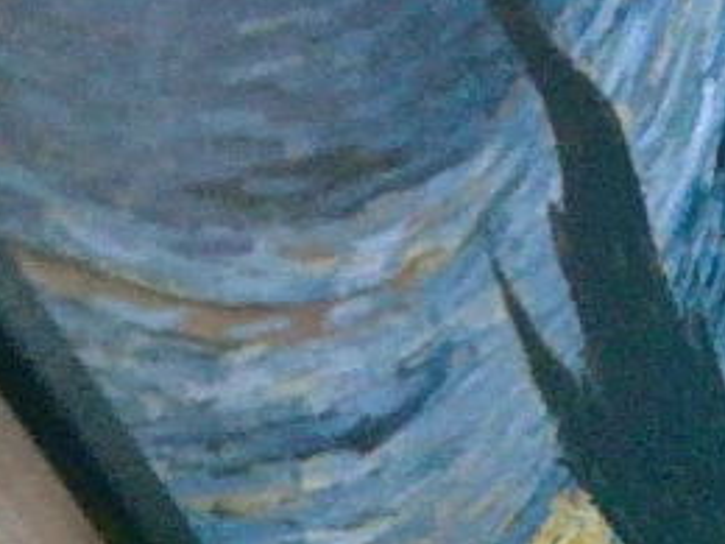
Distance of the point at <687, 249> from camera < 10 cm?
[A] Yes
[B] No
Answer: A
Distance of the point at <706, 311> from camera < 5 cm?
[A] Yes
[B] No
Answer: B
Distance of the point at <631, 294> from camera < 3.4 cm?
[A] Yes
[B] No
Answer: B
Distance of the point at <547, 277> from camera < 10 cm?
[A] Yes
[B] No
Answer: A
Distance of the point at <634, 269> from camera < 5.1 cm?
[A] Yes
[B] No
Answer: B
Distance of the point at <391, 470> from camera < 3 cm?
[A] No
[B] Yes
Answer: A
